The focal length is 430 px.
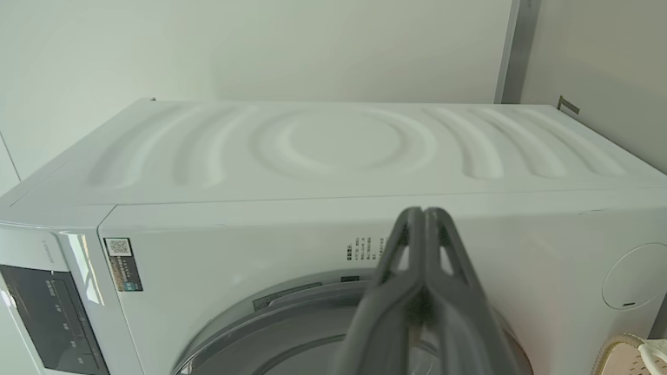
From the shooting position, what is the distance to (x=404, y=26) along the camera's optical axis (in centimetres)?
73.1

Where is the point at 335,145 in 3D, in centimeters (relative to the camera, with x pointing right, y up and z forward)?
(0.3, 4.7, 47.9)

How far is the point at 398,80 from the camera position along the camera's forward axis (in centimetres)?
78.2

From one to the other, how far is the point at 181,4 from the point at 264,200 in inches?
18.80

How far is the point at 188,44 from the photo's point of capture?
74.0 centimetres

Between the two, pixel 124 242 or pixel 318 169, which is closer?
pixel 124 242

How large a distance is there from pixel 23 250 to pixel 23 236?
1.5 centimetres

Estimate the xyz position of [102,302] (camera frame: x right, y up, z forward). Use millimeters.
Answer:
(-190, -96, 390)

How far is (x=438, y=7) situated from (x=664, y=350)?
0.609 m

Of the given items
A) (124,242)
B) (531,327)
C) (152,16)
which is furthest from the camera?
(152,16)

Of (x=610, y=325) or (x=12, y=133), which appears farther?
(x=12, y=133)

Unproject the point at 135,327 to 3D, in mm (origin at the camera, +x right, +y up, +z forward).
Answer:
(-169, -121, 402)

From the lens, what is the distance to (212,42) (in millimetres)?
739

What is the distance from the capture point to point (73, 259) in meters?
0.370

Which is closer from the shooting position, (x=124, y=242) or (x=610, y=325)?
(x=124, y=242)

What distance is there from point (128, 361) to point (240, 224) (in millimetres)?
183

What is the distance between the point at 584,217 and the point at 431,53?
479 mm

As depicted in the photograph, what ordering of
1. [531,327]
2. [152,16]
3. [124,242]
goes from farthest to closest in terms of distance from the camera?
[152,16], [531,327], [124,242]

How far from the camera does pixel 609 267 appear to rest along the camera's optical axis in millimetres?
398

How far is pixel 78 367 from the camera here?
1.435ft

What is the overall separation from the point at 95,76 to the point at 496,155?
659 millimetres

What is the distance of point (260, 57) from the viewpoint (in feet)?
2.466

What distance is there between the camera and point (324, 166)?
43.7 cm
